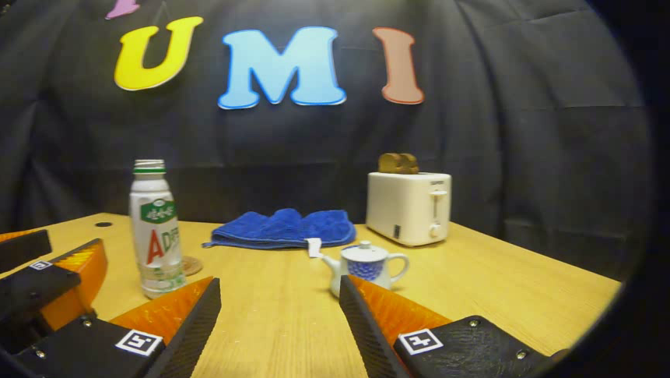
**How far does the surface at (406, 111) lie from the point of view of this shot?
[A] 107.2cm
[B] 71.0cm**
B

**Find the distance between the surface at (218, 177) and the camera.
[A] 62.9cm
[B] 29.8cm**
A

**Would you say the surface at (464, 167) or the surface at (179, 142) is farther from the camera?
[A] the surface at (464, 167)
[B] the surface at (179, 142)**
A

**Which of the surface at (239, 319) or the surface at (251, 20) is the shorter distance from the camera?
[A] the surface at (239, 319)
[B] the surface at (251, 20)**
A

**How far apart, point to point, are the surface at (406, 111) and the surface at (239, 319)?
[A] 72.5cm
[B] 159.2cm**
A

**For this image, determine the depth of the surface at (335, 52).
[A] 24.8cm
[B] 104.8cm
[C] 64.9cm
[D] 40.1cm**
C

